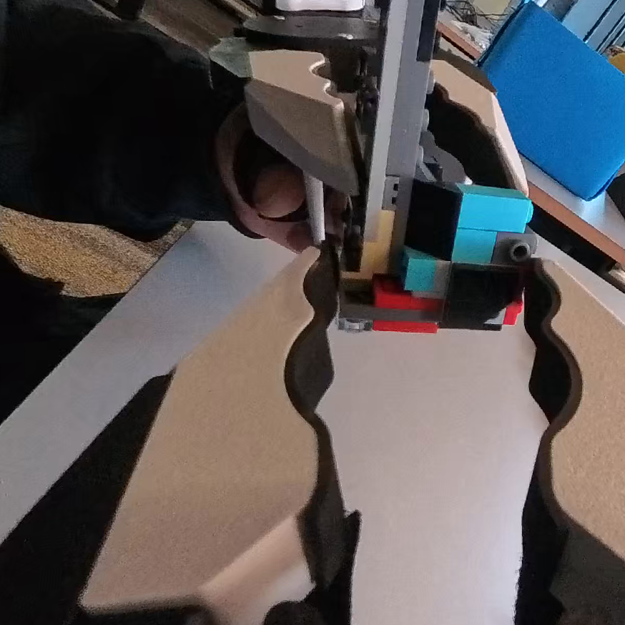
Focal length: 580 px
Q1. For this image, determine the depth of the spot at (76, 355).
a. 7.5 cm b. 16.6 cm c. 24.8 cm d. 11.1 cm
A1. c

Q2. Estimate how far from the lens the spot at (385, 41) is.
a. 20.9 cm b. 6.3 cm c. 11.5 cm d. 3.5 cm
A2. c

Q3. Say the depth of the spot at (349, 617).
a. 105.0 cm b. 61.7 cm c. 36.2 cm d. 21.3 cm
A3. d

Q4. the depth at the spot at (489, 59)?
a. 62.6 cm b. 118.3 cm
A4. b

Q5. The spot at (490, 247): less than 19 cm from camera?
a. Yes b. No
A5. a

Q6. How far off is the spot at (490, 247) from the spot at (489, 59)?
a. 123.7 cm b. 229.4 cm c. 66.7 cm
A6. a

